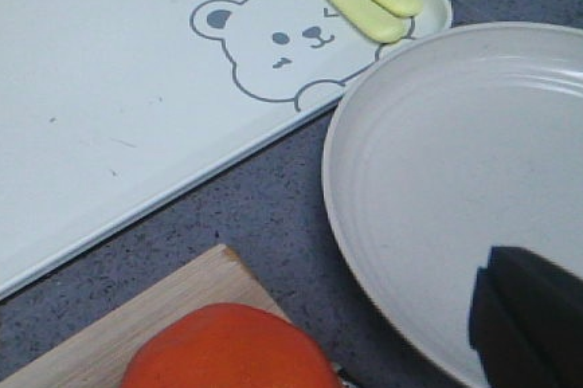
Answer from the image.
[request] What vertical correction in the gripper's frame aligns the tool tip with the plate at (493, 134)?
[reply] You'd move 3.6 cm down.
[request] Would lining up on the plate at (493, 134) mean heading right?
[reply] yes
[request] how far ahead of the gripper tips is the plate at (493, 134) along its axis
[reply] 19.7 cm from the fingertips.
